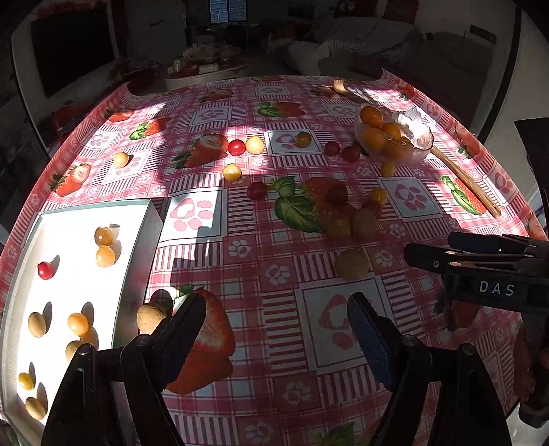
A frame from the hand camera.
**please estimate depth for the tan fruit at (150,317)
Use millimeters. A rough figure will do.**
128 mm

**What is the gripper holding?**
The gripper is open and isn't holding anything.

**Estimate depth: the spot at pixel (287,68). Use millimeters. A rough figure will do.**
2345 mm

**what is distance of the spot at pixel (342,76) to the camera
Use millimeters. A rough figure will do.**
1036 mm

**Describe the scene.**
A table is covered with a red and white checked cloth printed with strawberries and flowers. Small round fruit-like items are scattered over it, with more in a white tray on the left and in a clear bowl near the far right. Two black gripper fingers reach in from the bottom, and another black device is visible at the right.

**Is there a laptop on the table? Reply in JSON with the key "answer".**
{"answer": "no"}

